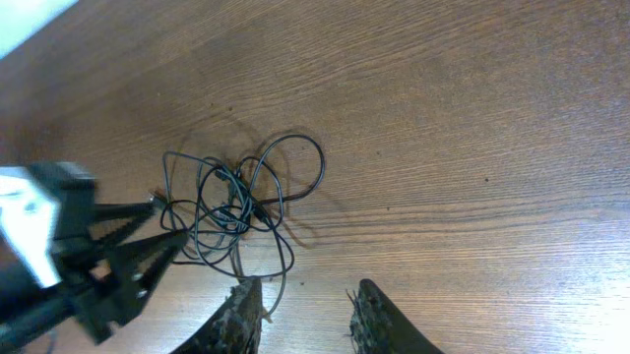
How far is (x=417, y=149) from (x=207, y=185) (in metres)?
0.278

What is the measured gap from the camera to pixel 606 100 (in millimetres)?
247

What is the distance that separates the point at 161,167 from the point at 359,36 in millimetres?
332

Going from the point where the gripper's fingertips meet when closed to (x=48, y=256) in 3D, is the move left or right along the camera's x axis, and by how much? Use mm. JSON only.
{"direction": "left", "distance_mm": 181}

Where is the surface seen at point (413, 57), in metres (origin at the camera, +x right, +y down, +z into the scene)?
(0.096, -0.113, 0.302)

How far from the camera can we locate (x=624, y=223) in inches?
9.96

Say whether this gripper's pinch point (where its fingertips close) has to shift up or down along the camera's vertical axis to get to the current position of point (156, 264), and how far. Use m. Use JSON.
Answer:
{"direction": "down", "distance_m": 0.044}

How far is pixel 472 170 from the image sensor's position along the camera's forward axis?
29.4 cm

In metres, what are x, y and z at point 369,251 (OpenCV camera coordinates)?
(0.063, 0.082, 0.349)

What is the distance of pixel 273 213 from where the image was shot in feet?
1.300

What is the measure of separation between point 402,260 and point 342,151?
131 mm

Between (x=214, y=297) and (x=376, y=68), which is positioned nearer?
(x=376, y=68)

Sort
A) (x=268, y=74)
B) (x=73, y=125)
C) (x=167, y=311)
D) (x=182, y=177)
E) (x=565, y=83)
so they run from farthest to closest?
(x=73, y=125) → (x=167, y=311) → (x=182, y=177) → (x=268, y=74) → (x=565, y=83)

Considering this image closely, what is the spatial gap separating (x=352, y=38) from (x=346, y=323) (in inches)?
12.47

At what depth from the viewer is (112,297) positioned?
236 mm

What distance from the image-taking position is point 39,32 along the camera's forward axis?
55.2 centimetres

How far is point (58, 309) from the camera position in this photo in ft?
0.737

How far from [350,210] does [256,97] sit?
6.85 inches

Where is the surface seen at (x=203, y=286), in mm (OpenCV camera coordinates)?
(-160, 163, 468)

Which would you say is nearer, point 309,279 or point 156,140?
point 309,279

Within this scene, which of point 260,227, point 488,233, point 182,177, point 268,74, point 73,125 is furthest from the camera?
point 73,125

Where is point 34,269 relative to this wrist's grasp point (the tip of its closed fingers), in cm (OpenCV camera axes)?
(-19.2, 3.0, 12.5)

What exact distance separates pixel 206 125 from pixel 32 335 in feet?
0.902

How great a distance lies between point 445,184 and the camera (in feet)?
1.005

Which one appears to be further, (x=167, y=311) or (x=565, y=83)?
(x=167, y=311)

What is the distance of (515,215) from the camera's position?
285 mm

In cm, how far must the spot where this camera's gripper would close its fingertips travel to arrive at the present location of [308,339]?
35.2
